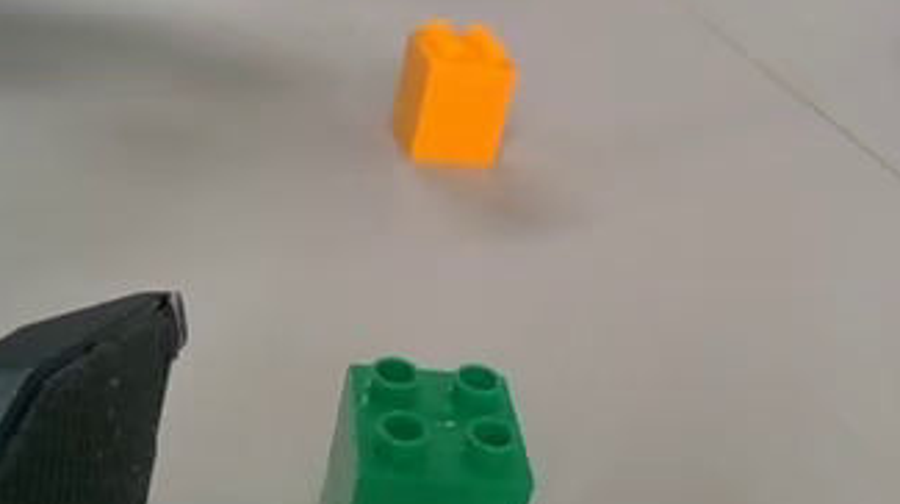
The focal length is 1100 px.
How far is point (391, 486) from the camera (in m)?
0.184
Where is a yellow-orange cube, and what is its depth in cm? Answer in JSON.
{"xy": [450, 117], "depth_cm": 37.3}
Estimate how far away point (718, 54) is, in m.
0.581
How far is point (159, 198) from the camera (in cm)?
31.7
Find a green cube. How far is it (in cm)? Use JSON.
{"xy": [430, 477], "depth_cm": 18.6}
